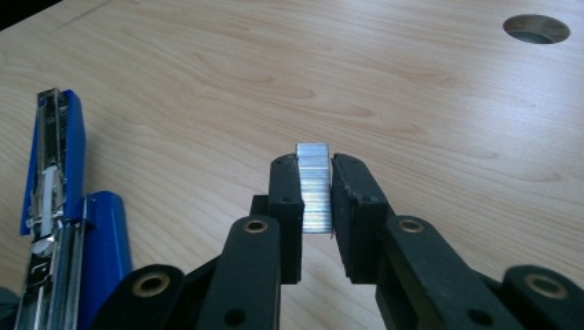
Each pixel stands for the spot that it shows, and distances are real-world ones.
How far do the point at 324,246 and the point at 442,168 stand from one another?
9.1 centimetres

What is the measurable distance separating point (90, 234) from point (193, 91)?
14.2 cm

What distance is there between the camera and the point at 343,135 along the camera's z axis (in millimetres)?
212

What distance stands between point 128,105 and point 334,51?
189mm

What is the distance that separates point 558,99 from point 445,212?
13.2 centimetres

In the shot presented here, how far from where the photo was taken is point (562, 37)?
25.6 cm

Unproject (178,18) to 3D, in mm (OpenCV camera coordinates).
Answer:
(-132, -171, 348)

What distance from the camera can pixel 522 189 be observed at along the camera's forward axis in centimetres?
17.3

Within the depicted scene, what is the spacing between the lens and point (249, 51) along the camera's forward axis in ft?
0.952

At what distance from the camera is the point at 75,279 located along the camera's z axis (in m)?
0.144

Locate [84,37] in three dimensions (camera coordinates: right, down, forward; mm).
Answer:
(-240, -148, 345)

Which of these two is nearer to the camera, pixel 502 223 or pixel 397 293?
pixel 397 293

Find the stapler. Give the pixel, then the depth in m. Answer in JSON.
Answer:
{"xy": [62, 227], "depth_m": 0.156}

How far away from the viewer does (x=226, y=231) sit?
0.177 m

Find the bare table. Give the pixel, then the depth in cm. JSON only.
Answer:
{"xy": [426, 103], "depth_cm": 22.2}

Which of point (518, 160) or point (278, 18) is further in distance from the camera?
point (278, 18)

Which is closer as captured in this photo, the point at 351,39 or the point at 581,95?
the point at 581,95

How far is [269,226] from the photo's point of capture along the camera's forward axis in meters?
0.070

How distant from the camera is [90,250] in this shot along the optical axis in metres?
0.165
